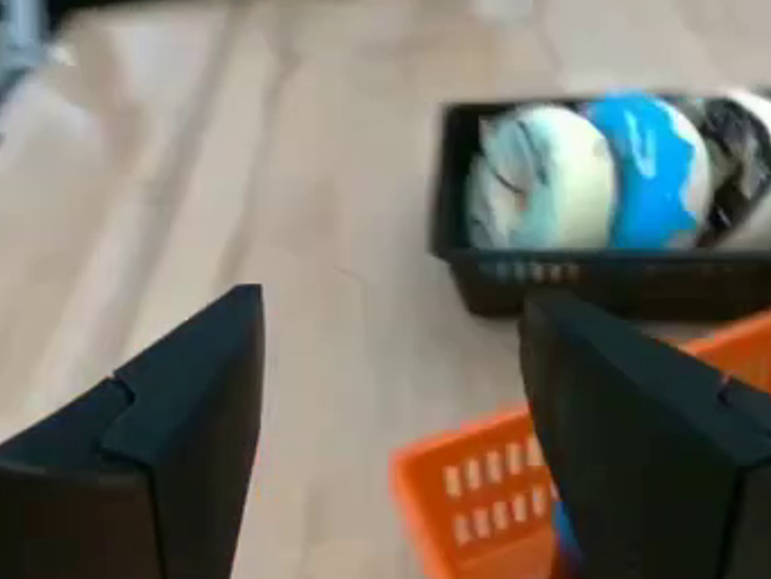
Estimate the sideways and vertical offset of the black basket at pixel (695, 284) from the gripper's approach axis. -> Right 13.0 cm, then down 7.4 cm
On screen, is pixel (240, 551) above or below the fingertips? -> Below
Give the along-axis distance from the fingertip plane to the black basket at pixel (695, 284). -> Approx. 15.0 cm
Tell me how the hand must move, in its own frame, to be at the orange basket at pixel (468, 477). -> Right 3.4 cm, then down 10.5 cm, then forward 8.3 cm
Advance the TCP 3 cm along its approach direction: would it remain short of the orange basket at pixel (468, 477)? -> Yes
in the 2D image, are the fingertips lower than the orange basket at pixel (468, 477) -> No
